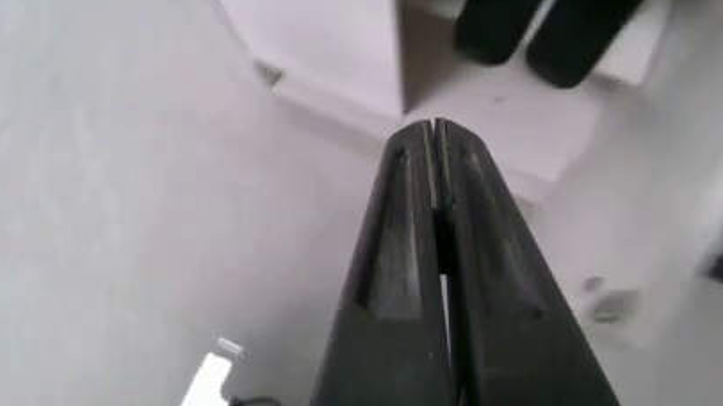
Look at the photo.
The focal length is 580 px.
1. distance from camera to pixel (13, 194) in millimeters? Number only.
1191
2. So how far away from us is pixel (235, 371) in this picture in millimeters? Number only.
1068
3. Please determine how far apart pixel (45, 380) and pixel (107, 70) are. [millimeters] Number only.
616
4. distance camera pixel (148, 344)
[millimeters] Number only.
1105
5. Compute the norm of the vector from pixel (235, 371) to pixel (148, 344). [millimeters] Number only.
177
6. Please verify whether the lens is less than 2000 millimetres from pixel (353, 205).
yes
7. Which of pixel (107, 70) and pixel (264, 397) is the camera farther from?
pixel (107, 70)
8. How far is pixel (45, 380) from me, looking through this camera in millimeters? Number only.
1121
